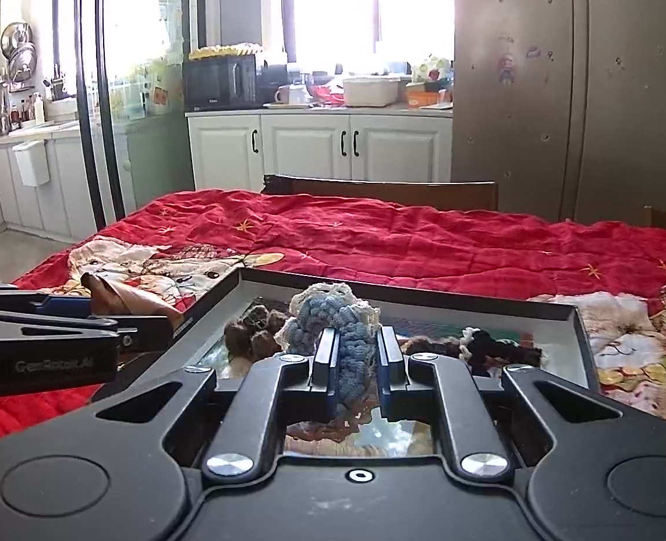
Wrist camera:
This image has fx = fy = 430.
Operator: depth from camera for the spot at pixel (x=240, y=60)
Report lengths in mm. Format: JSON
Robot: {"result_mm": 1876}
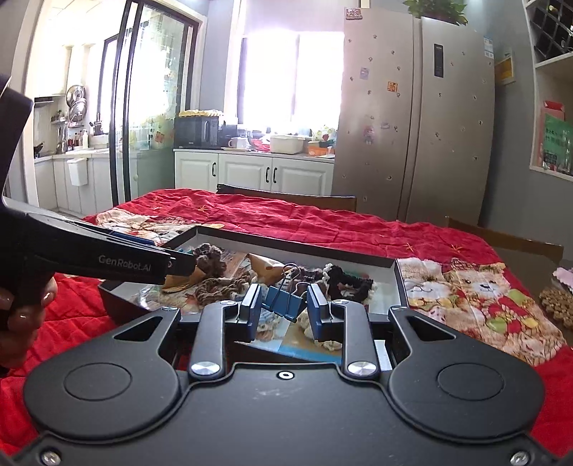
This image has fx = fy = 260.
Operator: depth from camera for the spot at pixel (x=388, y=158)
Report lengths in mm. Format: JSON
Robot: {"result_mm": 1334}
